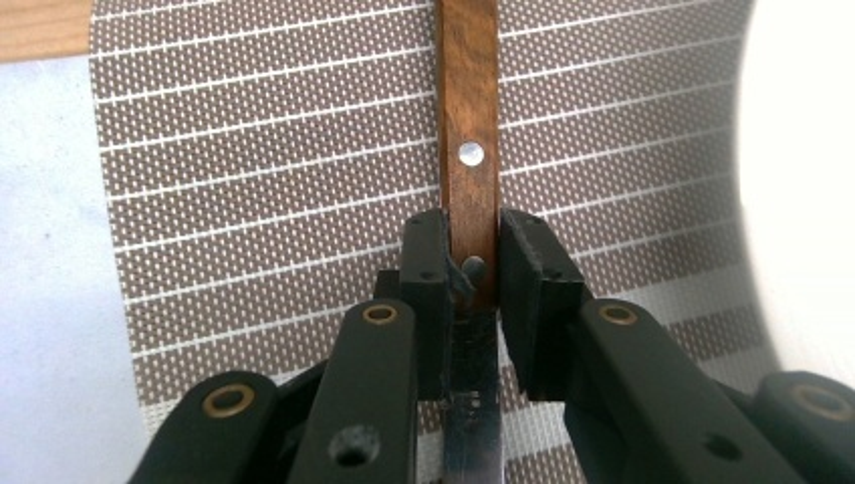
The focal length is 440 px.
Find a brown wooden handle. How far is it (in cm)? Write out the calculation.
Location: (464, 194)
Edge pixels: (440, 154), (497, 154)
Size in the image = 497 - 440 = 57 px
Physical size ~ 1.3 cm
Depth = focal length * physical size / size in the image = 440 * 1.3 / 57 = 10.0 cm
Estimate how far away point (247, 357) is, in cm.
10.9
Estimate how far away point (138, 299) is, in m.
0.108
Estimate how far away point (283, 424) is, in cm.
6.0
